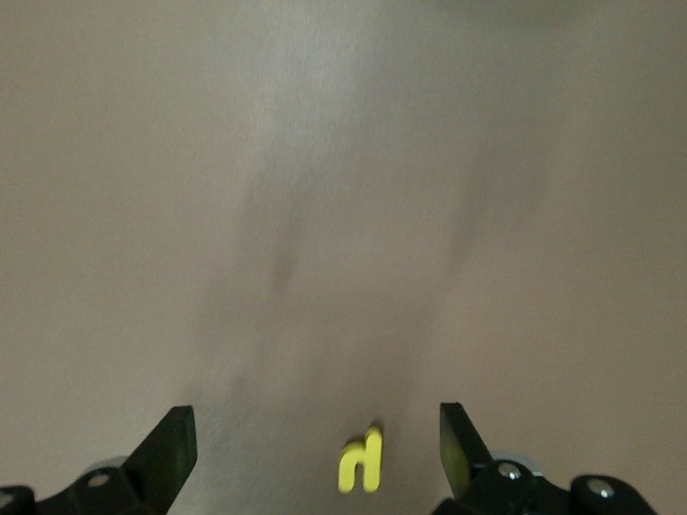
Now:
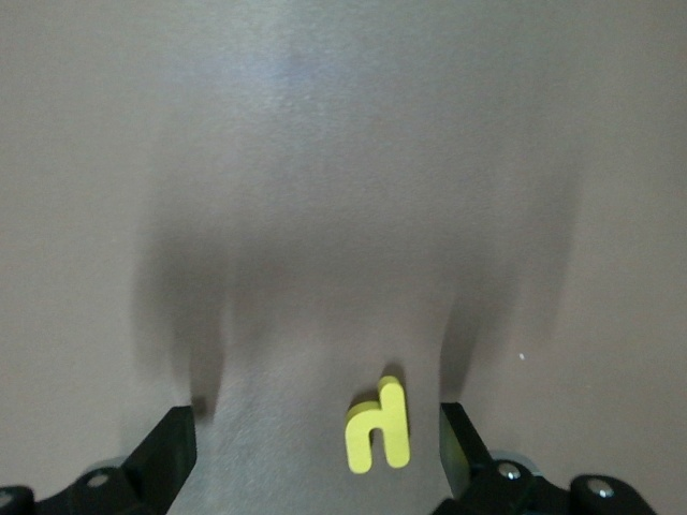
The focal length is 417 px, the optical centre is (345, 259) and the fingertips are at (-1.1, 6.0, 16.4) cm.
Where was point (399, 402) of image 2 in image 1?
[378, 447]
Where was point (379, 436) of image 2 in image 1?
[361, 469]
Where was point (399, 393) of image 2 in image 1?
[379, 440]
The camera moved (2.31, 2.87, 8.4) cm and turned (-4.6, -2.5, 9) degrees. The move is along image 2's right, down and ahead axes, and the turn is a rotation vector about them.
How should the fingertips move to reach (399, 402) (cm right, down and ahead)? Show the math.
Same point in image 1: (378, 447)
Lens distortion: small
Without the rotation = (378, 447) rotated by (4.6, 2.5, -9) degrees = (421, 401)
Parallax in x = 421 - 399 = 22 px
Pixels from centre = 421 - 345 = 76 px
Depth = (focal length * move right - pixels from centre * move ahead) / parallax = (417 * 2.31 - 76 * 8.4) / 22 = (963.27 - 638.4) / 22 = 324.87 / 22 = 14.8 cm
Right of the camera = (x - centre x) * depth / focal length = (399 - 345) * 14.8 / 417 = 1.9 cm
Down from the camera = (y - centre y) * depth / focal length = (402 - 259) * 14.8 / 417 = 5.1 cm
Offset = (right, down, depth) - fingertips = (1.9, 5.1, 14.8) - (-1.1, 6.0, 16.4) = (3.0, -0.9, -1.6) cm
Between the fingers? maybe
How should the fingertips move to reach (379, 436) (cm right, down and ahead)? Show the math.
Same point in image 1: (361, 469)
Lens distortion: small
Without the rotation = (361, 469) rotated by (4.6, 2.5, -9) degrees = (407, 423)
Parallax in x = 407 - 379 = 28 px
Pixels from centre = 407 - 345 = 62 px
Depth = (focal length * move right - pixels from centre * move ahead) / parallax = (417 * 2.31 - 62 * 8.4) / 28 = (963.27 - 520.8) / 28 = 442.47 / 28 = 15.8 cm
Right of the camera = (x - centre x) * depth / focal length = (379 - 345) * 15.8 / 417 = 1.3 cm
Down from the camera = (y - centre y) * depth / focal length = (436 - 259) * 15.8 / 417 = 6.7 cm
Offset = (right, down, depth) - fingertips = (1.3, 6.7, 15.8) - (-1.1, 6.0, 16.4) = (2.4, 0.7, -0.6) cm
Between the fingers? maybe
